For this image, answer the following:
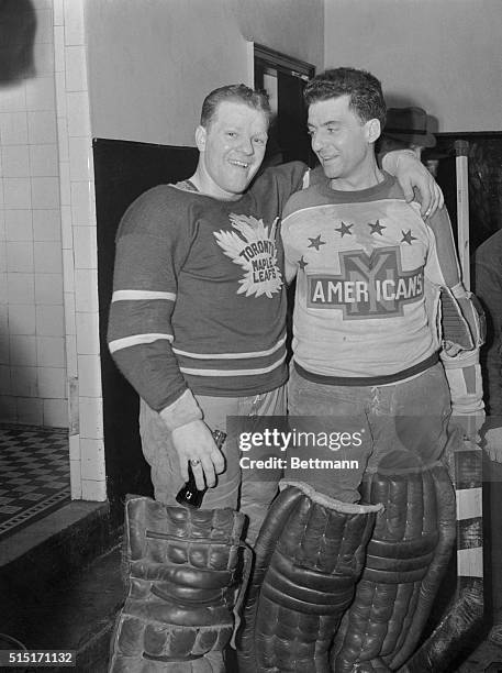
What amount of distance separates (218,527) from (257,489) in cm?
14

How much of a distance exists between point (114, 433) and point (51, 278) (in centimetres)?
95

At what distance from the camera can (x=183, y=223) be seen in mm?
1306

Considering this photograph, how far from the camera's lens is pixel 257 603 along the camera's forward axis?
4.98ft

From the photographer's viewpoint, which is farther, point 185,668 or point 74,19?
point 74,19

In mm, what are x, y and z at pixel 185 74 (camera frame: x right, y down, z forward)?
(-181, -718, 2395)

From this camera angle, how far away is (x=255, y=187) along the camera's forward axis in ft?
4.77

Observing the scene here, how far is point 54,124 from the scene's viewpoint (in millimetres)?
2814

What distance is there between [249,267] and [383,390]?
0.98 feet

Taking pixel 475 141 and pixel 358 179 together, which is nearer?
pixel 358 179

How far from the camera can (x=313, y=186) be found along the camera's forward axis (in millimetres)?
1461

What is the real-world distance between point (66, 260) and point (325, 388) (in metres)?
0.92

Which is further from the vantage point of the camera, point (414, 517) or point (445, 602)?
point (445, 602)

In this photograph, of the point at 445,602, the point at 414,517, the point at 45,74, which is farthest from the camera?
the point at 45,74

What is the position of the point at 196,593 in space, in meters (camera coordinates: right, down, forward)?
(-0.09, 0.40, 1.35)

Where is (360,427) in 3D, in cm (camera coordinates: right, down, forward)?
(18, 15, 144)

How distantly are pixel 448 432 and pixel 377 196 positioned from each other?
1.46ft

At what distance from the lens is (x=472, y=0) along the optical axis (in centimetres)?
356

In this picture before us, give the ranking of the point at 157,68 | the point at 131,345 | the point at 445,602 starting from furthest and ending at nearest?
the point at 157,68 > the point at 445,602 > the point at 131,345

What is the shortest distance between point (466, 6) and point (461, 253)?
210 cm

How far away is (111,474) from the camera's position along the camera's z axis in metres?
2.17

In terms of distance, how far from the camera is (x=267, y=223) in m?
1.43

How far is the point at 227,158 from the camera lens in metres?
1.33
